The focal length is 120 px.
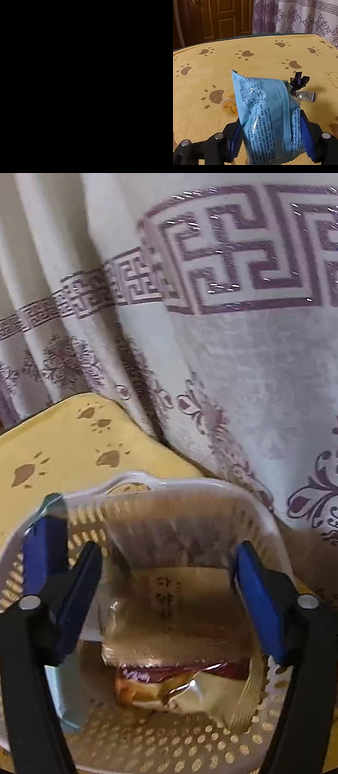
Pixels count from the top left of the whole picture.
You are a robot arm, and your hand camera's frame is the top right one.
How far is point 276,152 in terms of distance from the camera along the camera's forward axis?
9.0cm

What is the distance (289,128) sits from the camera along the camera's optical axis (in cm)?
9.4

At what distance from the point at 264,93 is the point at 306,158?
16.8 centimetres

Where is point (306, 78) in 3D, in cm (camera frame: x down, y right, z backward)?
(-0.8, 9.2, -20.3)

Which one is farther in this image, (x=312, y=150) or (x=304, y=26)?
(x=304, y=26)

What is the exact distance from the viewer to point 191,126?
220 millimetres

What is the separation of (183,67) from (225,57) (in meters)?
0.163

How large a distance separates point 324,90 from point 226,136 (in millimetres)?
293

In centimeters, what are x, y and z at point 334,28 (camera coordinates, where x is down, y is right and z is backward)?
(-26.9, 37.8, -44.9)

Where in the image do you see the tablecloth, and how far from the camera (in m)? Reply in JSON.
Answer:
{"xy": [195, 94], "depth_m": 0.285}

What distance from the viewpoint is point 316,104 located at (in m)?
0.256

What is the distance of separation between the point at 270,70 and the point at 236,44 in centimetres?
20.9

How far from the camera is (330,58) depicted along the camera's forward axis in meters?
0.399

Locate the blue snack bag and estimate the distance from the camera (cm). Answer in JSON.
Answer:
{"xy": [270, 117], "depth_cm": 9.3}

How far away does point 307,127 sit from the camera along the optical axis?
0.083m

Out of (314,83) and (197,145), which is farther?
(314,83)

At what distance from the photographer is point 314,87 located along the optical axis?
11.56 inches

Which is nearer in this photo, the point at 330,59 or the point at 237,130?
the point at 237,130

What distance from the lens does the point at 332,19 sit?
44.4 cm
